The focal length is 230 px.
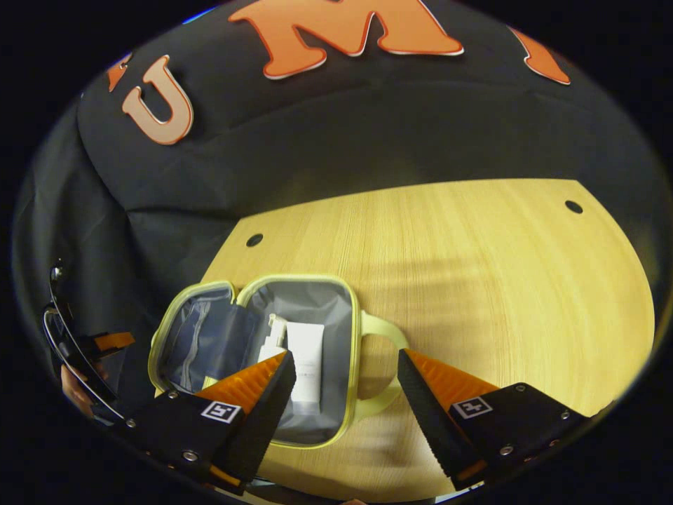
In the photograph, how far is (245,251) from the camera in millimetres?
586

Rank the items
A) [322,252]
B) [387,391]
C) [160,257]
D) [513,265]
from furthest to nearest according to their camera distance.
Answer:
[160,257] → [322,252] → [513,265] → [387,391]

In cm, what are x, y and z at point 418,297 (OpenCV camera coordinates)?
(13.1, 8.1, 33.5)

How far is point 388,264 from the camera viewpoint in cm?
40.0

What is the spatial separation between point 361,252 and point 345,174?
0.216 meters

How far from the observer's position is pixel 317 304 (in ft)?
1.234

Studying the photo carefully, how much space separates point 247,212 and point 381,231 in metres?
0.433

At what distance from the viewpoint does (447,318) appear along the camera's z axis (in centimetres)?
29.3

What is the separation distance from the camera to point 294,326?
1.092ft

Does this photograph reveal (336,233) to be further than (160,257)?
No

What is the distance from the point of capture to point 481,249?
35.1 centimetres

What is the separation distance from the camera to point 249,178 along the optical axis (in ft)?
1.728

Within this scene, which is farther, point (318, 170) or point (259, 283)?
point (318, 170)

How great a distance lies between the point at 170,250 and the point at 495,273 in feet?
3.240

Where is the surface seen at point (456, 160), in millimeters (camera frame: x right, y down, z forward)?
(263, -232, 411)

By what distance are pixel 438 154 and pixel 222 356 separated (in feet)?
1.925

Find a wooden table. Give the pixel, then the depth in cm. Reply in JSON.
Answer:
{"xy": [485, 266], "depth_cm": 32.5}

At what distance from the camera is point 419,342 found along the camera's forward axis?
11.13 inches
